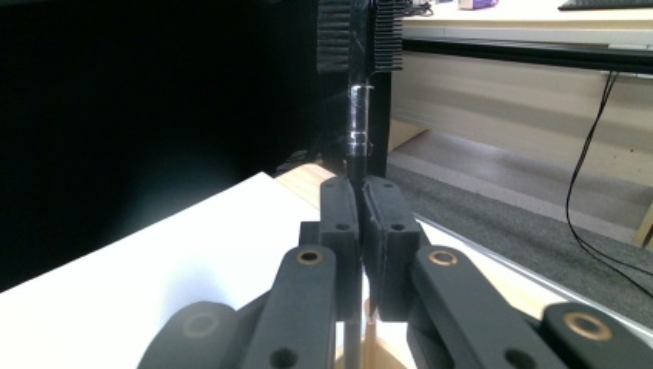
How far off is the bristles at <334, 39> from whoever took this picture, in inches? It's 4.0 in away.
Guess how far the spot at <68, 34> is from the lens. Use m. About 0.580 m from the camera.
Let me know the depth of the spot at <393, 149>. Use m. Looks like 1.929 m.
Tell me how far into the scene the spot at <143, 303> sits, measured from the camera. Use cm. Its depth is about 38.5 cm.
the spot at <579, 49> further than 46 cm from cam Yes.
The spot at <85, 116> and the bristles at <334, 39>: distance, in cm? Just about 71.1 cm.
